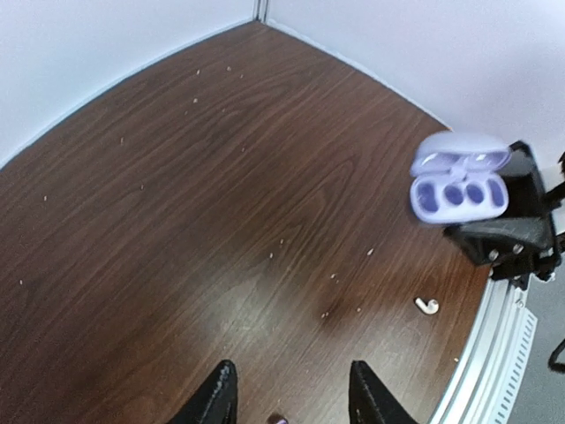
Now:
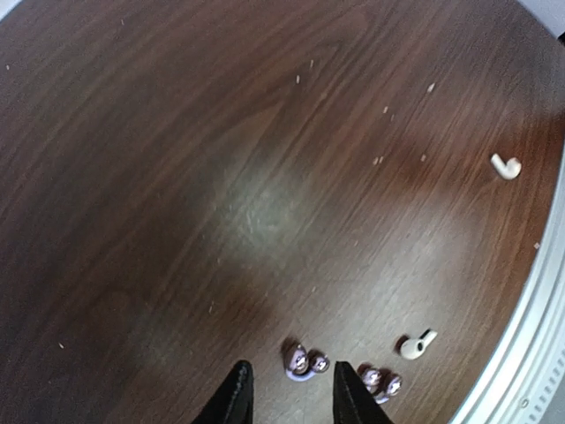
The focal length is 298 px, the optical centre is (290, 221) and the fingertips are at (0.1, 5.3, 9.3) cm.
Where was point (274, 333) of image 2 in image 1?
out of view
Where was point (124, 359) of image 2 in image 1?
out of view
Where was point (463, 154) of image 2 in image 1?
[391, 301]
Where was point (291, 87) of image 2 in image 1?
[267, 262]
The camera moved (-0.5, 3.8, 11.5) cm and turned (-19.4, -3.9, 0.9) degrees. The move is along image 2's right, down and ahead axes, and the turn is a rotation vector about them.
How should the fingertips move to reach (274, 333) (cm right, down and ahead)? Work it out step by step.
Same point in image 1: out of view, so can't triangulate
Depth by eye ≈ 18.8 cm
Right of the camera ≈ -1.1 cm
Down from the camera ≈ 7.4 cm
Offset = (right, down, depth) − fingertips = (-1.1, 7.4, 18.8) − (0.1, 5.3, 9.3) = (-1.2, 2.1, 9.5) cm
Between the fingers? no
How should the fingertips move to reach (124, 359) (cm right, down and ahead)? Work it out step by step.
Same point in image 1: out of view, so can't triangulate
Depth by eye ≈ 17.3 cm
Right of the camera ≈ -11.8 cm
Down from the camera ≈ 9.8 cm
Offset = (right, down, depth) − fingertips = (-11.8, 9.8, 17.3) − (0.1, 5.3, 9.3) = (-11.9, 4.5, 8.0) cm
Between the fingers? no
